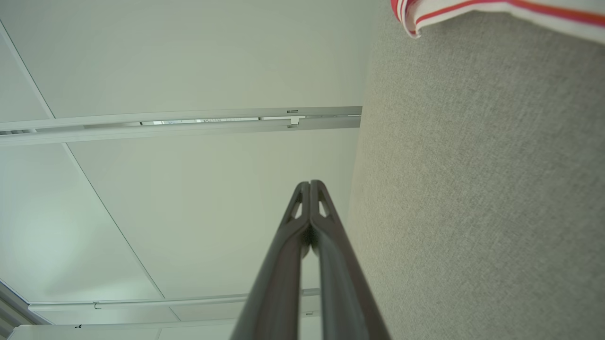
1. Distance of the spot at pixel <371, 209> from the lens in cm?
roughly 36.2 cm
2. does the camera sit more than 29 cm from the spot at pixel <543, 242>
no
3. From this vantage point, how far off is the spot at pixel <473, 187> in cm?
roughly 16.1 cm
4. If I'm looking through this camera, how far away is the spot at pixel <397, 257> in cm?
roughly 27.6 cm
